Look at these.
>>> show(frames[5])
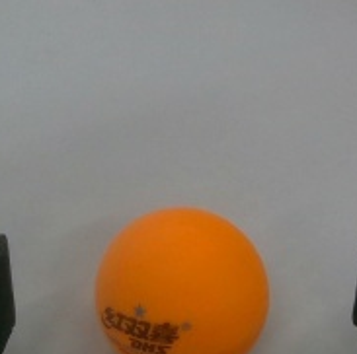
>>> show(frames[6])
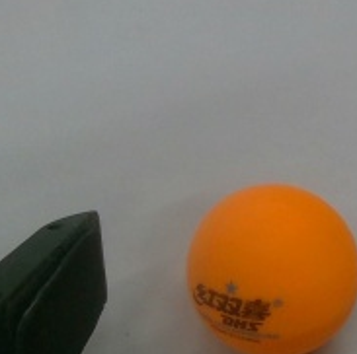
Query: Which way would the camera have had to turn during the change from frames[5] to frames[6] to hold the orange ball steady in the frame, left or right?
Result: right
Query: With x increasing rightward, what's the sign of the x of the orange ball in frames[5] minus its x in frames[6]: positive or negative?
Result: negative
